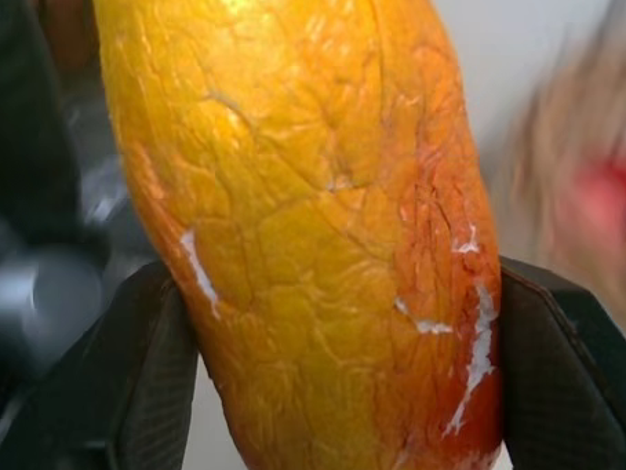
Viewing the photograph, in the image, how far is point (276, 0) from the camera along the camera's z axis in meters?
0.063

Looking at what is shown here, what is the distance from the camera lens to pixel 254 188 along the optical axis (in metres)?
0.064

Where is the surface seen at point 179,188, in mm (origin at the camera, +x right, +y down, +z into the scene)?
(-16, -6, 66)

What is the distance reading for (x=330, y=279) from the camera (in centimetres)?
6.6

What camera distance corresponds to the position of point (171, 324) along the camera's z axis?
0.233 ft

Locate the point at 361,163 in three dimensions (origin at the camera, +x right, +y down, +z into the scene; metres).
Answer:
(0.006, -0.009, 0.065)

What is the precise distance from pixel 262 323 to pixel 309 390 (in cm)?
1.1

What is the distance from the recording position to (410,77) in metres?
0.067

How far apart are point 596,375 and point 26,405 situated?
2.52 inches

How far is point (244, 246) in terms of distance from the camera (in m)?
0.066

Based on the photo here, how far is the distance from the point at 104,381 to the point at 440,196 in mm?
47

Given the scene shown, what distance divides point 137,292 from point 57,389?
1.6 centimetres

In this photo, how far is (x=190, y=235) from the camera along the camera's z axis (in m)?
0.067

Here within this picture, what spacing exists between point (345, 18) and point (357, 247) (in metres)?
0.027

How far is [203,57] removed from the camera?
0.206 feet

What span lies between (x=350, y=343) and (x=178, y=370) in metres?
0.024

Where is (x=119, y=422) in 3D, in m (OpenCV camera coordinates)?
(-0.021, 0.020, 0.058)

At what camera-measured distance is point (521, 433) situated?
7.8 cm
